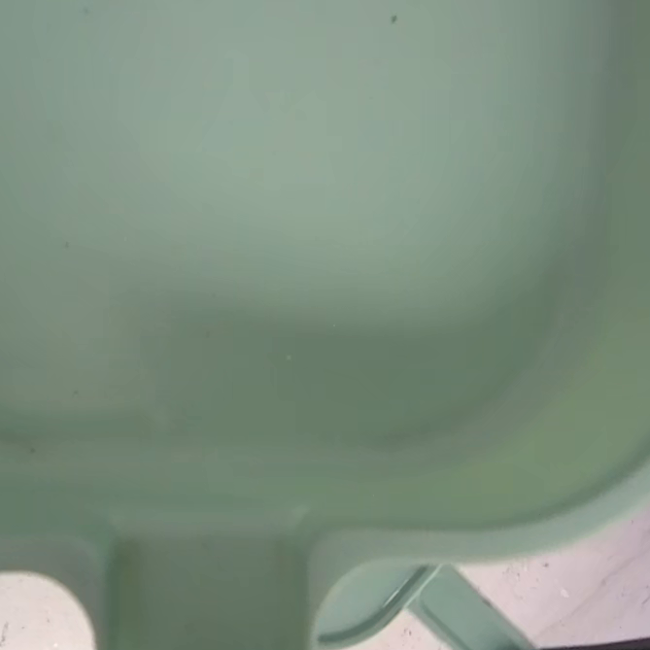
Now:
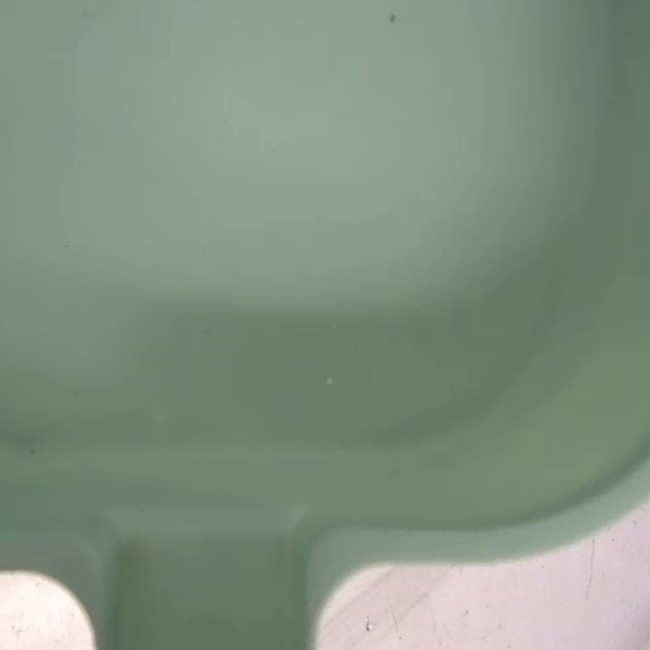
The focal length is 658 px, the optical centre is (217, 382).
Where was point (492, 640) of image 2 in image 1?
out of view
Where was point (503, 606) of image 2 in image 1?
out of view
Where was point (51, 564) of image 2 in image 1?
on the gripper
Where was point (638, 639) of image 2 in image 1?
out of view
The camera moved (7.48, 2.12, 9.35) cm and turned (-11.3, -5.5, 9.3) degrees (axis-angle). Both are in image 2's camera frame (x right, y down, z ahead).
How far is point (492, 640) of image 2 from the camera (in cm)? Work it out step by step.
In image 1: out of view, so can't triangulate
Estimated depth ~ 28.4 cm
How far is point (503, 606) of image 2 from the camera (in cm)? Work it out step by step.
In image 1: out of view, so can't triangulate
Estimated depth ~ 28.4 cm
